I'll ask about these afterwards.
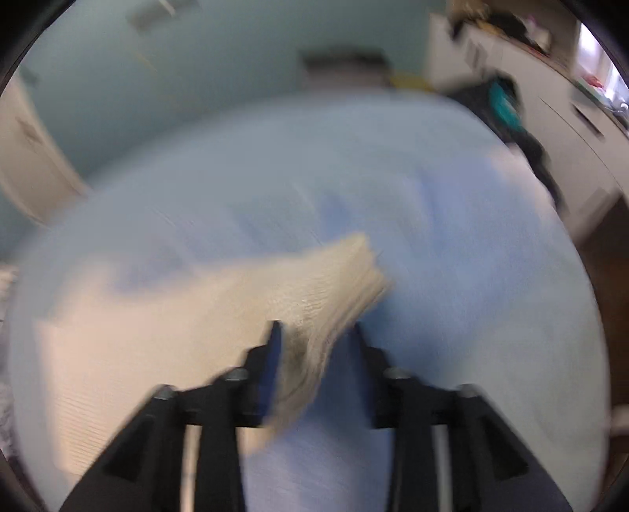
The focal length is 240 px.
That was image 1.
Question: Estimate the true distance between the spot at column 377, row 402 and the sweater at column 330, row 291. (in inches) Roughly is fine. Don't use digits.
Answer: Four inches

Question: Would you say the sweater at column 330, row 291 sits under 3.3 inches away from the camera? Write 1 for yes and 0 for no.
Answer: 0

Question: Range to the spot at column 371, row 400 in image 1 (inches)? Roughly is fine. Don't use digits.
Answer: Three inches

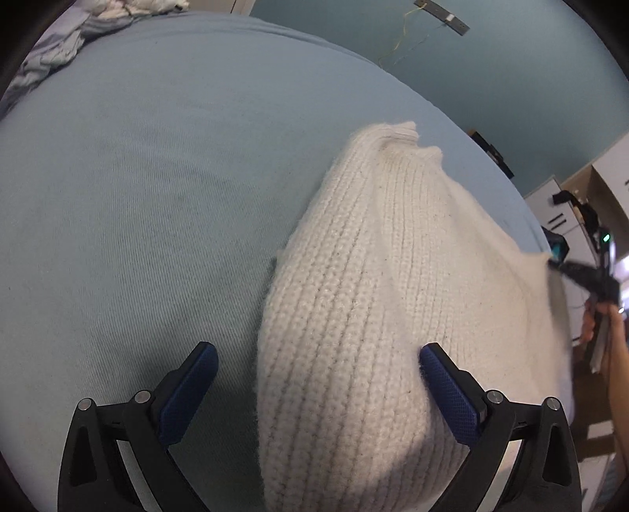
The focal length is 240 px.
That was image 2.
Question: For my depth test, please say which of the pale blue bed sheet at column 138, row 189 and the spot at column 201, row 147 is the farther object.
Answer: The spot at column 201, row 147

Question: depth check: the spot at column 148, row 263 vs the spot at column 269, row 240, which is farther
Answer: The spot at column 269, row 240

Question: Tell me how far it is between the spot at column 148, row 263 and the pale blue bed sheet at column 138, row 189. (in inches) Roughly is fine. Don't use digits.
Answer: Two inches

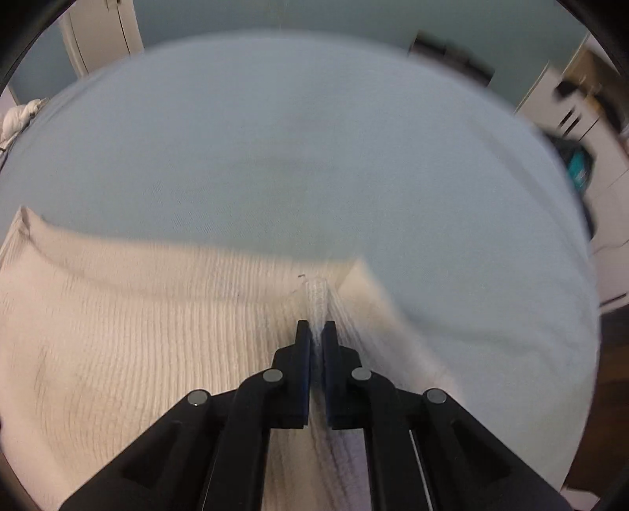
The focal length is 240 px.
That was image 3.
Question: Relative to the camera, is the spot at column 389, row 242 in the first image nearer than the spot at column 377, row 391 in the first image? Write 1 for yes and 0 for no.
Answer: 0

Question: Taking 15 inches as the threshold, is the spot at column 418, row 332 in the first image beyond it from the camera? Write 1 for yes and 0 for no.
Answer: 0

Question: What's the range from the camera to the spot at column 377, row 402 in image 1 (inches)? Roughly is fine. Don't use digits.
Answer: Three inches

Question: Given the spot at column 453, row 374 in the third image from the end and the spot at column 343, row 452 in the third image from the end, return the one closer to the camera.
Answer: The spot at column 343, row 452 in the third image from the end

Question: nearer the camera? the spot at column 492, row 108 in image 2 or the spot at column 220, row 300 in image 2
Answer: The spot at column 220, row 300 in image 2

